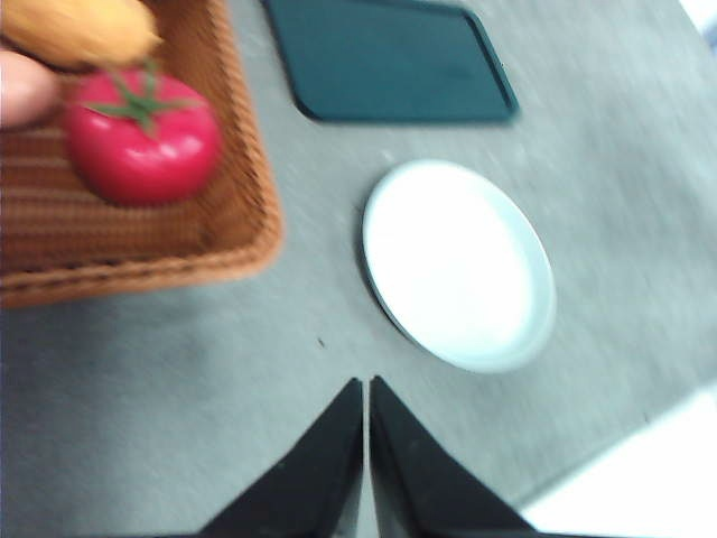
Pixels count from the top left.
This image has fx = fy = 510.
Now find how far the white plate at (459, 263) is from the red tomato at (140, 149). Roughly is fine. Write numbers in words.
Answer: Twenty-seven centimetres
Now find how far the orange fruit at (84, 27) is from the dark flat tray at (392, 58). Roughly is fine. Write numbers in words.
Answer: Twenty-nine centimetres
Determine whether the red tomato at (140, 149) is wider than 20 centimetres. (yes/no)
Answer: No
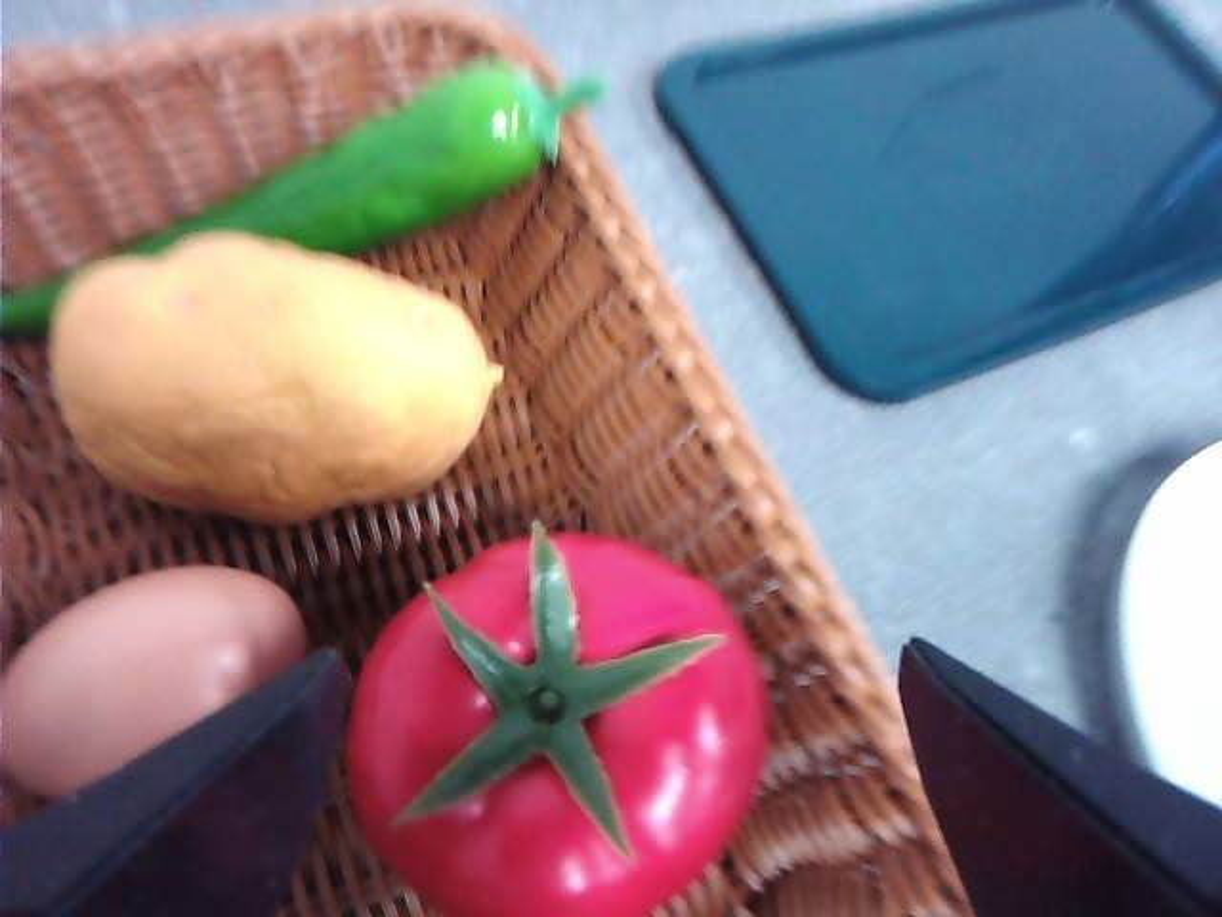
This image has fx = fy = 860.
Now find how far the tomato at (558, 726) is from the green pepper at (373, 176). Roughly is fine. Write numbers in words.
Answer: Fifteen centimetres
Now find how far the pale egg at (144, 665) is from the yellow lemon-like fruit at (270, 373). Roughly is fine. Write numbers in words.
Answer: Six centimetres
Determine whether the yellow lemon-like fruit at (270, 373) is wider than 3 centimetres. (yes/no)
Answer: Yes
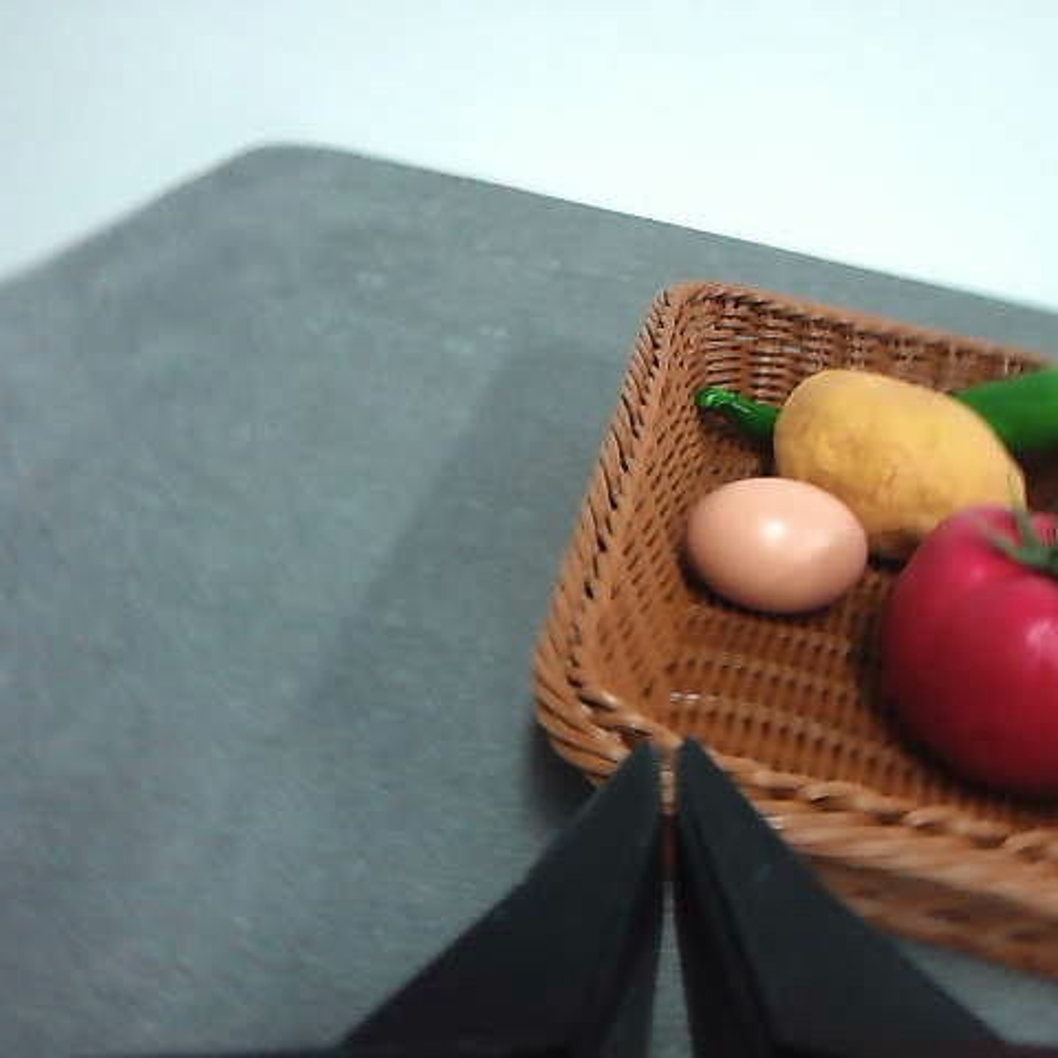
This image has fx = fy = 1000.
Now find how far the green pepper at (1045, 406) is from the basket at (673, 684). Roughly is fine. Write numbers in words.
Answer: Nineteen centimetres
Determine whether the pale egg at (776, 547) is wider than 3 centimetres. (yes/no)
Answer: Yes
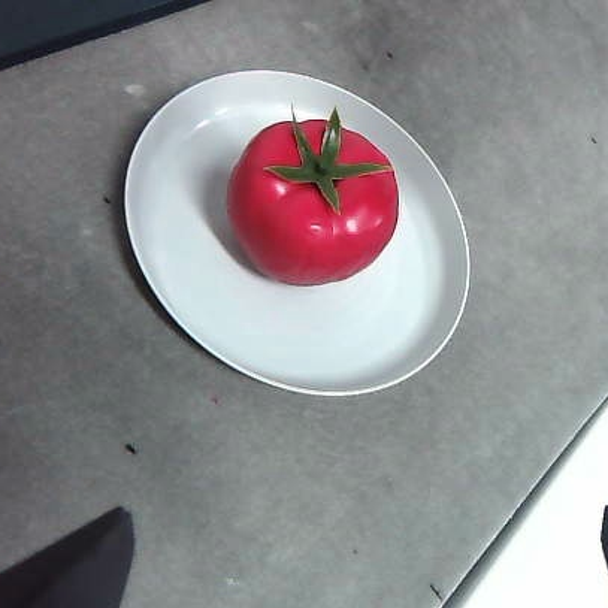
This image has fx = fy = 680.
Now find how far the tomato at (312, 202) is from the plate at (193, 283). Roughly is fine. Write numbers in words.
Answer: Seven centimetres
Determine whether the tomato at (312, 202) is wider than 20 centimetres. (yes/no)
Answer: No
